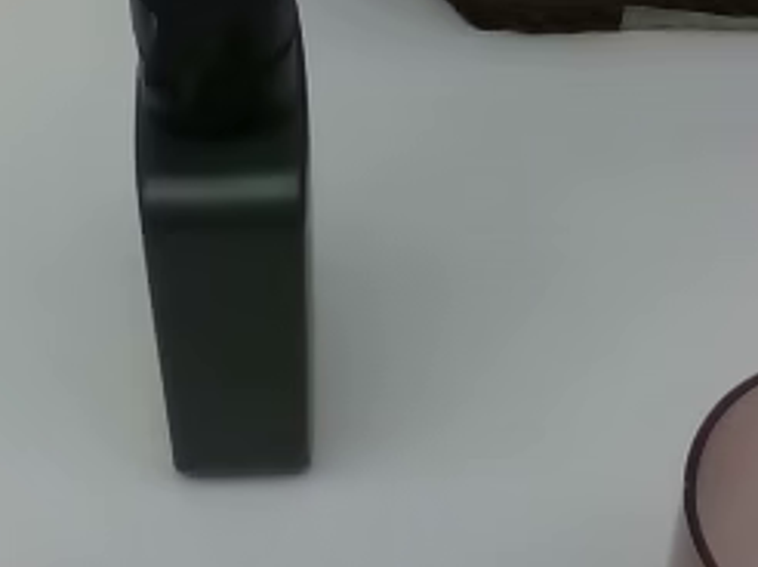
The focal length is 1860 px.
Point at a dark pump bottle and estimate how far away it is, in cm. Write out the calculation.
Pixel: (220, 97)
Edge pixels: (141, 199), (307, 191)
Size in the image = √((307 − 141)² + (199 − 191)²) = 166 px
Real size ≈ 3.1 cm
Distance from the camera = focal length × real size / size in the image = 1860 × 3.1 / 166 = 34.7 cm
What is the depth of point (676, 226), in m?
0.485
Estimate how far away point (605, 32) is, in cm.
53.0
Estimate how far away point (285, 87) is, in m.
0.356
